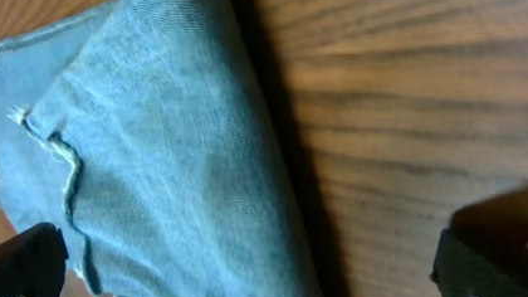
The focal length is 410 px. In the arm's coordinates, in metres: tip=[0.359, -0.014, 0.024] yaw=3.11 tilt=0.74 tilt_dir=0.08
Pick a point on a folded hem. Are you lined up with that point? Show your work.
Folded hem: pixel (165, 123)
Going straight down, the gripper lands at: (333, 174)
Error right in the picture ≈ -0.059 m
Error up in the picture ≈ -0.001 m
Picture right, in the arm's axes = (cos(yaw), sin(yaw)) = (cos(3.11), sin(3.11)) = (-1.000, 0.032)
Picture up, in the arm's axes = (-sin(yaw), cos(yaw)) = (-0.032, -1.000)
Move = error right · picture right + error up · picture up = -0.059 · (-1.000, 0.032) + (-0.001) · (-0.032, -1.000) = (0.059, -0.001) m
New position = tip + move = (0.359, -0.014) + (0.059, -0.001) = (0.418, -0.015) m
Distance to move = √(0.059² + (-0.001)²) = 0.059 m
Lined up (within 0.02 m)? 0.059 ≥ 0.02, so no
